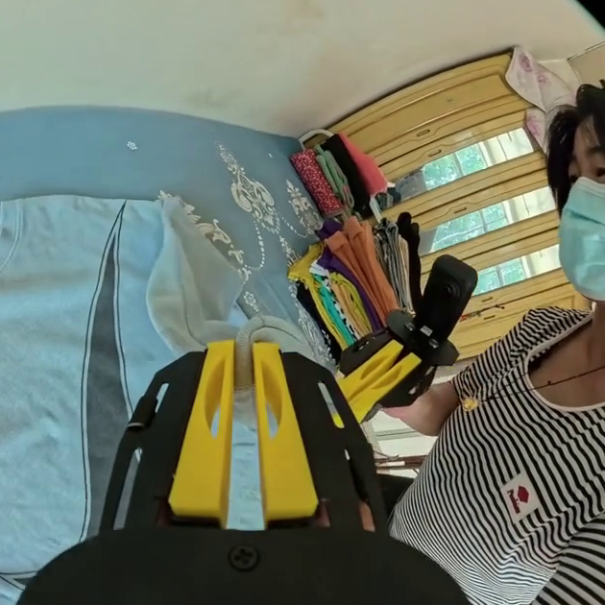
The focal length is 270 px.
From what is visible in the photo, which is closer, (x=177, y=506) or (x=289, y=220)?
(x=177, y=506)

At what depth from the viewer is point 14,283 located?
7.34 inches

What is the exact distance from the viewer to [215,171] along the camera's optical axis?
63.5 centimetres

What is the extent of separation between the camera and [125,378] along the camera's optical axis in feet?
0.89

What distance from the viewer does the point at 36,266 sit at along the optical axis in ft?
0.71

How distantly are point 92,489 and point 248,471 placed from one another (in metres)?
0.26

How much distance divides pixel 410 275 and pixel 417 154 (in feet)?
2.72

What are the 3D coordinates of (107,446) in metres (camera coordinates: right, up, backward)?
(-0.216, -0.156, -0.218)

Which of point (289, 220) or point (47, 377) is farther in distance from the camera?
point (289, 220)

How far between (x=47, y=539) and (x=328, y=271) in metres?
0.74

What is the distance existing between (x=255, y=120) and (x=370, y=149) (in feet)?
2.44

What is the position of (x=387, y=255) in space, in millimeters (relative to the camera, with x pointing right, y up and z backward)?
(299, 167, -941)

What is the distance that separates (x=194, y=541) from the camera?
0.124ft

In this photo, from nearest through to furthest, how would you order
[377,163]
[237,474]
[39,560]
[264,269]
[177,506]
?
1. [177,506]
2. [39,560]
3. [237,474]
4. [264,269]
5. [377,163]

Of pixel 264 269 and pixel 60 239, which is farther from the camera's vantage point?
pixel 264 269

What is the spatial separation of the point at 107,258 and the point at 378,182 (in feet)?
3.86

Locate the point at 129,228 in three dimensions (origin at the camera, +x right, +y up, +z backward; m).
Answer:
(-0.256, 0.126, -0.354)

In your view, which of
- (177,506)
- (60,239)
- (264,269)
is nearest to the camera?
(177,506)

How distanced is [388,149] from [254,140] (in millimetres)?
823

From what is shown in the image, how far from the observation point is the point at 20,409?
0.15 m

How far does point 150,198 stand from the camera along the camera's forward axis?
1.370 ft

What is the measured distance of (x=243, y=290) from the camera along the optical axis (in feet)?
1.82

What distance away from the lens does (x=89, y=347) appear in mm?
247
